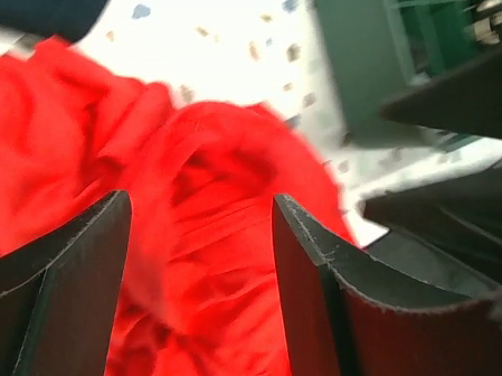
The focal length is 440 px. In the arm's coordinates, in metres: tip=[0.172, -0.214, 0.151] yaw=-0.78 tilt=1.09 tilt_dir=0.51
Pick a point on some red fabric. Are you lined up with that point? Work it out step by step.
Red fabric: at (13, 144)
Where the gripper would land if lowered straight down: (136, 205)
Gap right in the image: about -0.055 m
Gap up in the image: about 0.027 m
Image right, in the arm's axes = (cos(yaw), sin(yaw)) = (cos(-0.78), sin(-0.78)) = (0.711, -0.703)
Image up, in the arm's axes = (-sin(yaw), cos(yaw)) = (0.703, 0.711)
Move = gap right * image right + gap up * image up = -0.055 * (0.711, -0.703) + 0.027 * (0.703, 0.711) = (-0.020, 0.058) m
Goal = tip + move = (0.172, -0.214) + (-0.020, 0.058) = (0.152, -0.156) m
Distance to move = sqrt((-0.020)^2 + 0.058^2) = 0.061 m
Lined up (within 0.02 m)? 0.061 >= 0.02, so no
